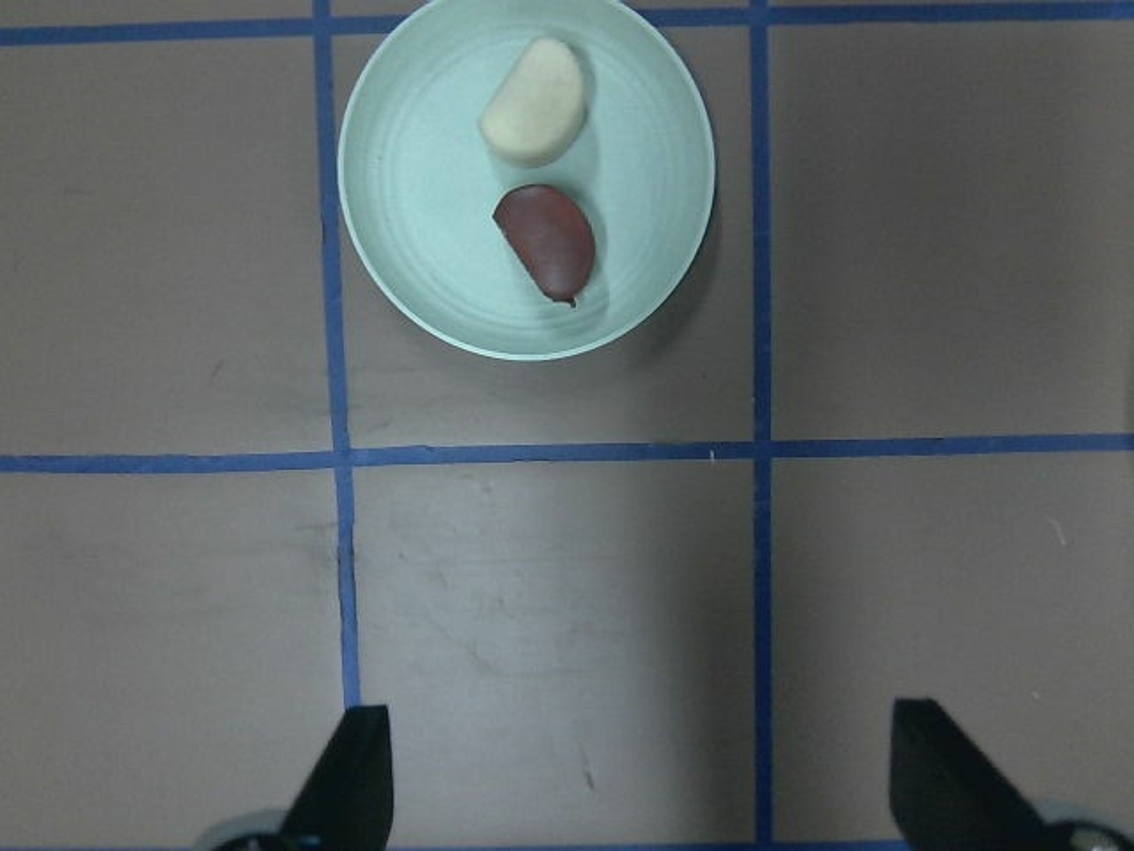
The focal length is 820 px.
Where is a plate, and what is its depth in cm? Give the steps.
Position in the image: (422, 185)
Edge pixels: (339, 179), (713, 179)
Apparent size = 713 − 339 = 374 px
True size ≈ 20.0 cm
Distance from the camera = focal length × true size / apparent size = 820 × 20.0 / 374 = 43.9 cm
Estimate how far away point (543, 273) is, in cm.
42.6
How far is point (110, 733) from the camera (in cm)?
48.9
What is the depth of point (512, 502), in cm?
47.6
